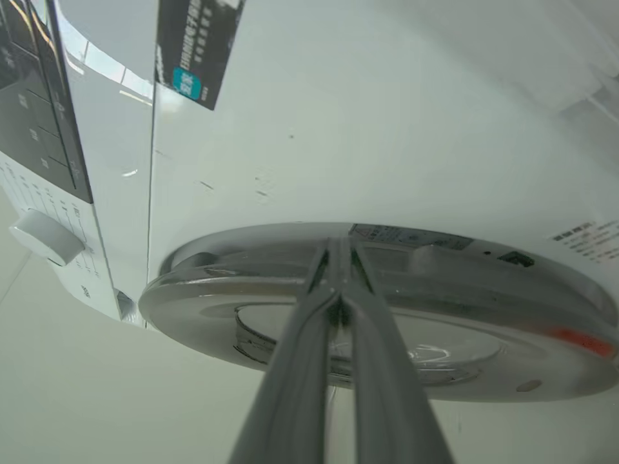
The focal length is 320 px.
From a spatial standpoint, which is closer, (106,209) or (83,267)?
(106,209)

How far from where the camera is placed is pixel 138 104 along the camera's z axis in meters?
0.156

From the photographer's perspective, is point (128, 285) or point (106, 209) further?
point (128, 285)

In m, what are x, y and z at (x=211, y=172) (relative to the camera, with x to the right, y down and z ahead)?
(-0.055, -0.033, 0.183)

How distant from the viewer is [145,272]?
31.4 centimetres

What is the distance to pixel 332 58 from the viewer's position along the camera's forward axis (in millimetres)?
119

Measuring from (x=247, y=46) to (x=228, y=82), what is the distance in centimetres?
1.9

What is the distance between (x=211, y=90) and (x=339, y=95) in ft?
0.182

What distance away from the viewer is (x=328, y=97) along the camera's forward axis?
0.434 feet

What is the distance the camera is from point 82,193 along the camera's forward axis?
0.231 metres

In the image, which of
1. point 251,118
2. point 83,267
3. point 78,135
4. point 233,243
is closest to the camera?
point 251,118

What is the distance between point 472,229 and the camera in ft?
0.600

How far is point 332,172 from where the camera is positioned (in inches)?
6.52

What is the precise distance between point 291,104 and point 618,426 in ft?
2.344

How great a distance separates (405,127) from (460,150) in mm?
28

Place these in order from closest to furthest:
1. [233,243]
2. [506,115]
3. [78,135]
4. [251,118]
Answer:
[506,115] < [251,118] < [78,135] < [233,243]

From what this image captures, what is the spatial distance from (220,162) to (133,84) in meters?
0.051

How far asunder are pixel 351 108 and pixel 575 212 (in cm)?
13.1

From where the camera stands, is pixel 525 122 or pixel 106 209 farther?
pixel 106 209

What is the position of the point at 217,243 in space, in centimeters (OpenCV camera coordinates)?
(-6.8, 0.8, 24.3)

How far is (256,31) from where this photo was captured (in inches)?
4.61

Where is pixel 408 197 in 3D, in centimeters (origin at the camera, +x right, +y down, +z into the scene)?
(5.4, -1.9, 17.1)

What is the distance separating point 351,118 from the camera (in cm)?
13.8
